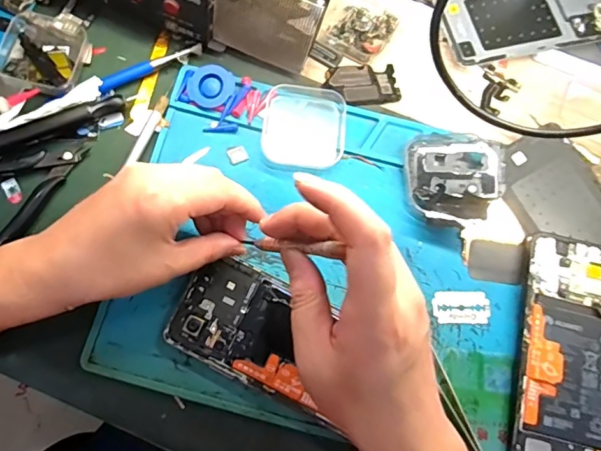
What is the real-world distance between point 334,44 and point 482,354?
0.906ft

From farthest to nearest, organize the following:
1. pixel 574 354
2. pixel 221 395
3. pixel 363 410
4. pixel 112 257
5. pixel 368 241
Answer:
pixel 574 354 → pixel 221 395 → pixel 112 257 → pixel 363 410 → pixel 368 241

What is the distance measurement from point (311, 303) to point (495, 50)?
0.303 m

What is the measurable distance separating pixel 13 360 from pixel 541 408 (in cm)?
36.1

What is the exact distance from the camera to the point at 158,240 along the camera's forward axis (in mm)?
277

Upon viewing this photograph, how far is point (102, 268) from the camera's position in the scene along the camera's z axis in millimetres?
268

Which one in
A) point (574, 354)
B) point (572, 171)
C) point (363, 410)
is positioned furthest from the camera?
point (572, 171)

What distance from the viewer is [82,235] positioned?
0.264 m

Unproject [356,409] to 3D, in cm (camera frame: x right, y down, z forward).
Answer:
(2.5, 8.8, 24.2)

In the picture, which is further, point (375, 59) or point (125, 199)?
point (375, 59)

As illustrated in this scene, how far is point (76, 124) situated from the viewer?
360mm

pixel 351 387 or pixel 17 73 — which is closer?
pixel 351 387

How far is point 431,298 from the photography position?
0.376 metres

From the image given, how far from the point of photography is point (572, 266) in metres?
0.389

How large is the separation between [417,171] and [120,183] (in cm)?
22.9

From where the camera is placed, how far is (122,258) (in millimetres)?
271

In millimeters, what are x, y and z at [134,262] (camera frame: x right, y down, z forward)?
(-100, 22, 277)

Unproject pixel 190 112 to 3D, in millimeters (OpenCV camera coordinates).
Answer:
(-92, -92, 382)

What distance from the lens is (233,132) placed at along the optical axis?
15.18 inches

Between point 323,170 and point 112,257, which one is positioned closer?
point 112,257

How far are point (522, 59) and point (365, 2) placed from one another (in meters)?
0.146

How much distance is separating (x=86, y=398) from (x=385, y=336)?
0.716ft

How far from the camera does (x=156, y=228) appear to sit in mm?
267
